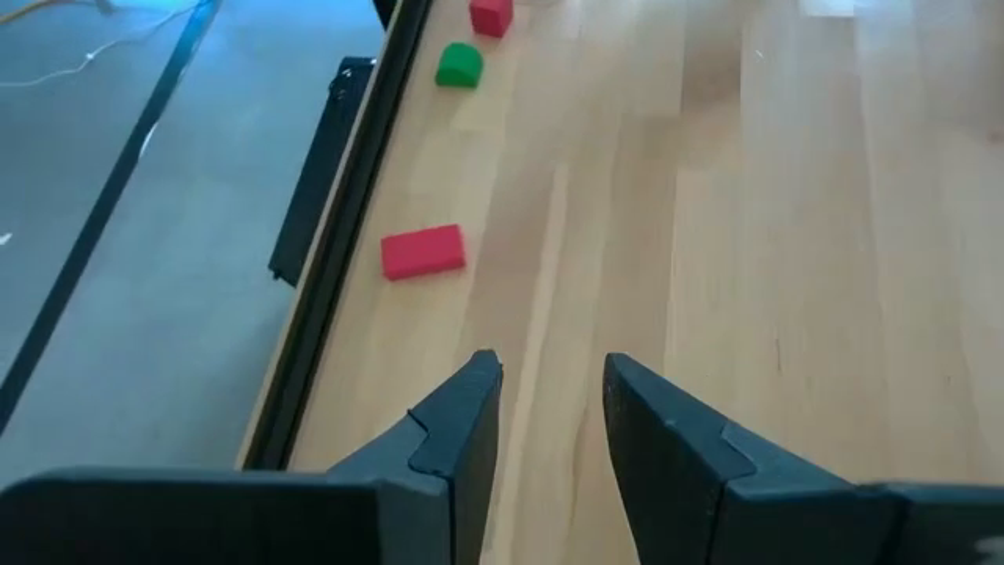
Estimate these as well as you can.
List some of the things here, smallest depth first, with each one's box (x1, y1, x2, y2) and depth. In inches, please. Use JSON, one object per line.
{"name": "red rectangular block", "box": [381, 224, 466, 281], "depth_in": 14.9}
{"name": "green block", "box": [436, 42, 483, 88], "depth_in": 17.3}
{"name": "black metal bracket", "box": [268, 56, 375, 287], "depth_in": 36.4}

